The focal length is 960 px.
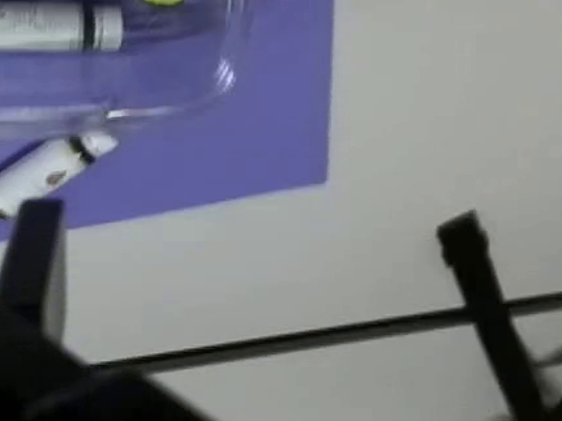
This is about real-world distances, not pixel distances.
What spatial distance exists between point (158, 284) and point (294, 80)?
162mm

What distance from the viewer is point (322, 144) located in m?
0.56

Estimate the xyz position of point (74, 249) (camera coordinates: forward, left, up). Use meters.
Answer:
(0.562, 0.123, -0.023)

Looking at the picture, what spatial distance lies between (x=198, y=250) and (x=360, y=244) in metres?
0.11

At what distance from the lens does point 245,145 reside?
21.53 inches

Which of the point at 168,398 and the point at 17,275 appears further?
the point at 17,275

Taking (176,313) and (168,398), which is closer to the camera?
(168,398)

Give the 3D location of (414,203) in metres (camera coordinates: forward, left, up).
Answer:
(0.619, -0.081, 0.005)

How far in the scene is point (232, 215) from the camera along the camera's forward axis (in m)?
0.58

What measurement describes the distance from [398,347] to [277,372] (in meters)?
0.09

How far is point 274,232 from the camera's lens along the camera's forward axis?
1.967ft

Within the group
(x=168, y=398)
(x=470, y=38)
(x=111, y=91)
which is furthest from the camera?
(x=470, y=38)

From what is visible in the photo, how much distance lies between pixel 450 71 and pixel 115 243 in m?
0.22

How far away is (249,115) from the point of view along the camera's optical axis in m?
0.53

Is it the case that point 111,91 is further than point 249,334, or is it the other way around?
point 249,334

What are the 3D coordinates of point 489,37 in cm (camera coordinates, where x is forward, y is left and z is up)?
(55.2, -11.5, 9.8)

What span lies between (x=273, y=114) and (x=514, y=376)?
32.2 centimetres

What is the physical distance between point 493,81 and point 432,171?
6.7cm

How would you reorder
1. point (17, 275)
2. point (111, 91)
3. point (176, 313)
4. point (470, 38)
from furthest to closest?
point (176, 313) → point (470, 38) → point (111, 91) → point (17, 275)

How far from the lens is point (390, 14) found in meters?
0.52

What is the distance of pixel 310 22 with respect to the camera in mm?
508

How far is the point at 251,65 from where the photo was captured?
514 millimetres

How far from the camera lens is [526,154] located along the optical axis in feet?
2.03
